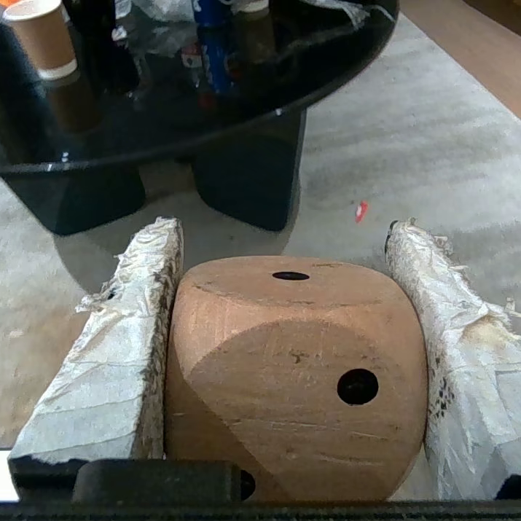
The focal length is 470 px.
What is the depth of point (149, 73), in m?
0.69
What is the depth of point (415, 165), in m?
1.15
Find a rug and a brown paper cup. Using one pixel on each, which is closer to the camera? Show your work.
Rug: pixel (420, 148), depth ≈ 119.3 cm
Brown paper cup: pixel (41, 42), depth ≈ 66.5 cm
Comparison: 66.5 < 119.3
Closer: brown paper cup
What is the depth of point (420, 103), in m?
1.33
